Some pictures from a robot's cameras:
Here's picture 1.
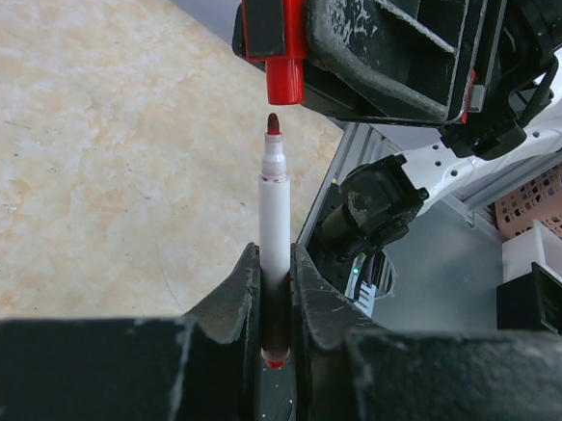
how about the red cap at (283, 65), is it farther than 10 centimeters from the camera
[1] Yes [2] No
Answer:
2
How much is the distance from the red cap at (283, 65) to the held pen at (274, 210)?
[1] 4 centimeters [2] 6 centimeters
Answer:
1
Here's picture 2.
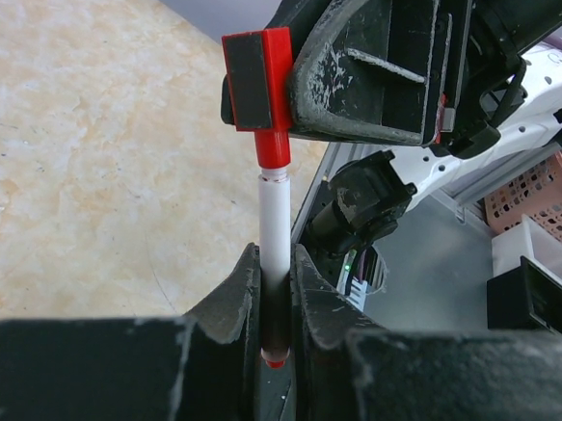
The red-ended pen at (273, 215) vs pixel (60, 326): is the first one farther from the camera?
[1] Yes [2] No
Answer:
1
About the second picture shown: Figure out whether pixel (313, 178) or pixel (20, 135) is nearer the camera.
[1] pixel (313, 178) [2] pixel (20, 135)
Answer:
2
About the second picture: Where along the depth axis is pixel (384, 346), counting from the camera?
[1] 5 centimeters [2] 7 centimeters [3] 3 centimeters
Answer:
3
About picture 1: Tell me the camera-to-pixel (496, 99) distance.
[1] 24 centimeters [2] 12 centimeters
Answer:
1
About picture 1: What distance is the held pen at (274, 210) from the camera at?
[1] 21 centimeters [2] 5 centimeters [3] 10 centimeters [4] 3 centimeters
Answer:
3
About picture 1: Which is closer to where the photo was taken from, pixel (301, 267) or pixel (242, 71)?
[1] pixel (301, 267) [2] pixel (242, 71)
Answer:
1
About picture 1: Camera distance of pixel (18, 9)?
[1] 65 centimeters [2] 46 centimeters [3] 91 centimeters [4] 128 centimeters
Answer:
2
